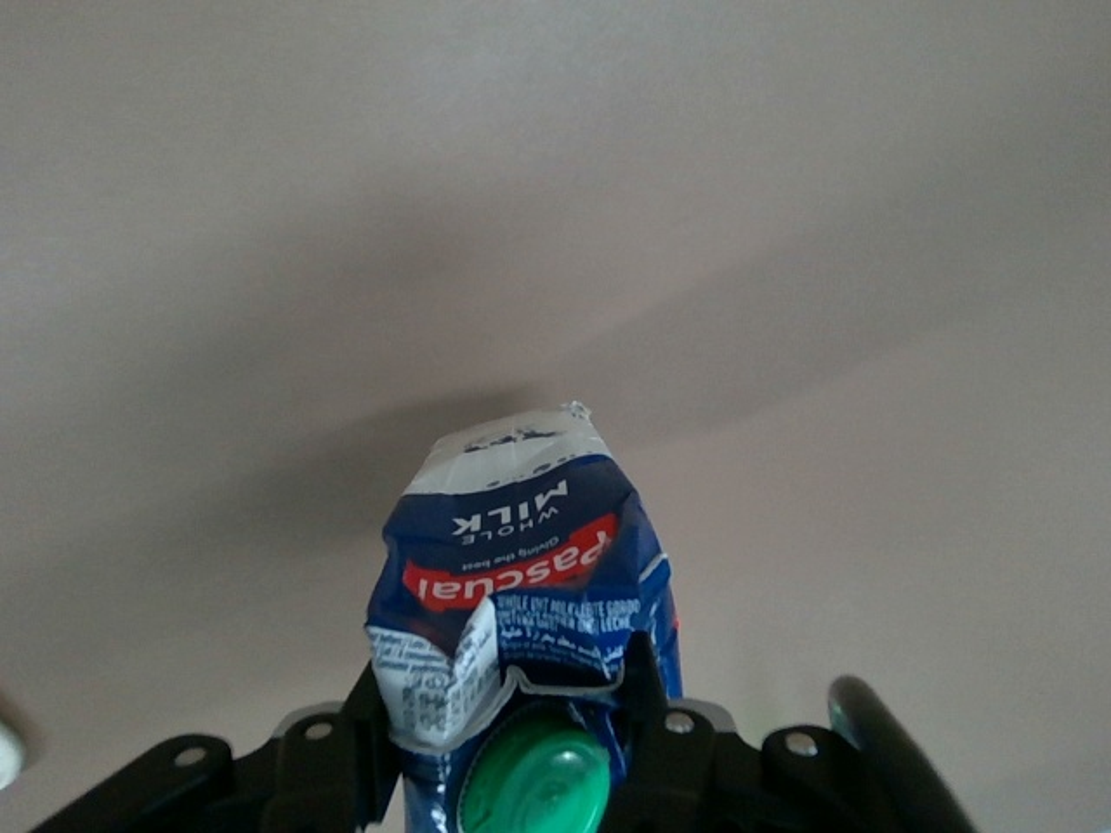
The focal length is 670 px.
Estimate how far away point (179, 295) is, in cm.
35.1
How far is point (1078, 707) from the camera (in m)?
0.575
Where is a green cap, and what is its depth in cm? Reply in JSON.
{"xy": [539, 787], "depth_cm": 13.0}
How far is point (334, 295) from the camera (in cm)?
36.0
